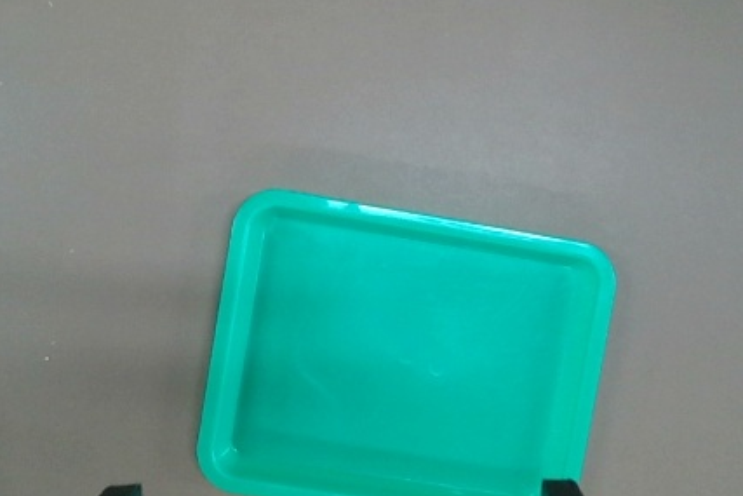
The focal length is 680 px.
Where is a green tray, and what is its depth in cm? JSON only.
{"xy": [404, 368], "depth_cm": 60.8}
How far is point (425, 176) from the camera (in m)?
0.60
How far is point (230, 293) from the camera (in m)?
0.57
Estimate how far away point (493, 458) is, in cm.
61.4
